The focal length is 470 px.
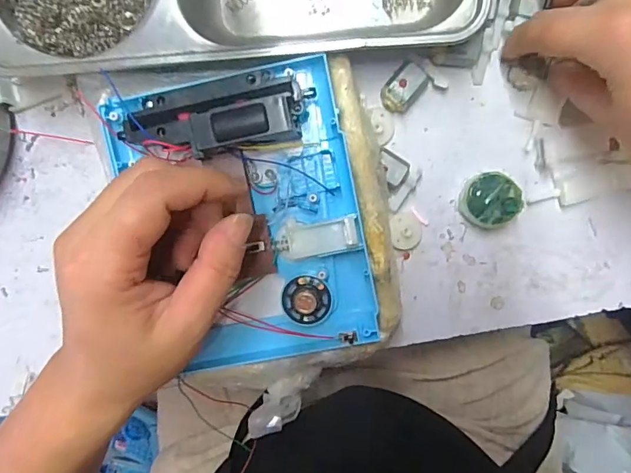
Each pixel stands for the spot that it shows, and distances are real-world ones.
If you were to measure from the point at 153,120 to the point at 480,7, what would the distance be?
18.3 cm

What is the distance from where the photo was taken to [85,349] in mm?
205

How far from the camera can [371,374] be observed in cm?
38.2

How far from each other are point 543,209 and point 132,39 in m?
0.27

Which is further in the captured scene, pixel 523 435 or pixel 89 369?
pixel 523 435

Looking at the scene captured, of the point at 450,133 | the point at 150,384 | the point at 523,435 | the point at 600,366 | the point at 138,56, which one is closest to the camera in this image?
the point at 150,384

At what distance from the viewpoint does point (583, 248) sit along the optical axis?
11.66 inches

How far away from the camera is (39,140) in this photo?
312 mm

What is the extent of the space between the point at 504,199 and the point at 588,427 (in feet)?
1.00

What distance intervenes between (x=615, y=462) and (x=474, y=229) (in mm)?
288

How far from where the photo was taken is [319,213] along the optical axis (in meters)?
0.28

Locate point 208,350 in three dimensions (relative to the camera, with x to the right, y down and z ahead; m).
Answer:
(-0.065, 0.069, 0.283)

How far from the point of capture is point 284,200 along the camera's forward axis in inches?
10.81

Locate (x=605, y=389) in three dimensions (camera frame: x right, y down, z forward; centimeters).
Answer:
(35.0, 18.5, 56.5)

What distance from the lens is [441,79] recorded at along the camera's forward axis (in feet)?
0.93

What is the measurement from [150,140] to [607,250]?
28.2 centimetres

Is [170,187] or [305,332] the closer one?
[170,187]

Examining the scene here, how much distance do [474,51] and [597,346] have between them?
52.4cm

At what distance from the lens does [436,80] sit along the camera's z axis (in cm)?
28.2

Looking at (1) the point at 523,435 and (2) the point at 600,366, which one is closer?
(1) the point at 523,435

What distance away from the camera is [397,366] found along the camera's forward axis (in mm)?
377

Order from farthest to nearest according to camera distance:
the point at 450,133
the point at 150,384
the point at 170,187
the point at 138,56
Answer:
the point at 450,133
the point at 138,56
the point at 150,384
the point at 170,187

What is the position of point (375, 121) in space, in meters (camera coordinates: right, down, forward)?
(0.037, -0.071, 0.290)
